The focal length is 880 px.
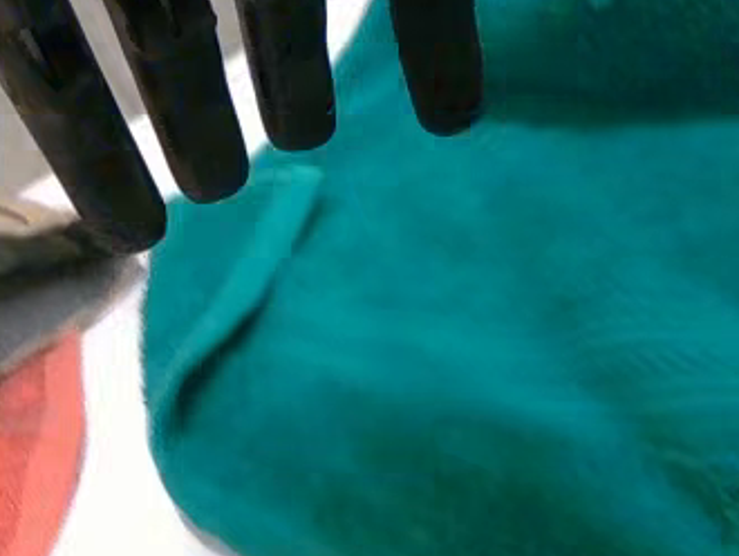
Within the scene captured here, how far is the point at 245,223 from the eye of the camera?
1.250 feet

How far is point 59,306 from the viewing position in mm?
409

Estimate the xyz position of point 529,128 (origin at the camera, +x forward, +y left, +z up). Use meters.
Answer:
(0.382, -0.069, 0.063)

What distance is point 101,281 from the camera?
42.8 centimetres

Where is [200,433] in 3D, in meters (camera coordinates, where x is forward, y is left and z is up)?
(0.297, 0.056, -0.053)

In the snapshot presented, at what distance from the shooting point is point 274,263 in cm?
35.8

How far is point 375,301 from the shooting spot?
1.058ft

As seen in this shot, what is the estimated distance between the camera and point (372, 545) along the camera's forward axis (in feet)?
0.787

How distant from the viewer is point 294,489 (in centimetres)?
26.4

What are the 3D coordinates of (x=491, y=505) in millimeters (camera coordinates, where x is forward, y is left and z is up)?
(234, -33, -62)

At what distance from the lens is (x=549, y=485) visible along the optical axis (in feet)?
0.755

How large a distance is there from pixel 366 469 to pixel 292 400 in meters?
0.044

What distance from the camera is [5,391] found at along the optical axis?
37.3 cm
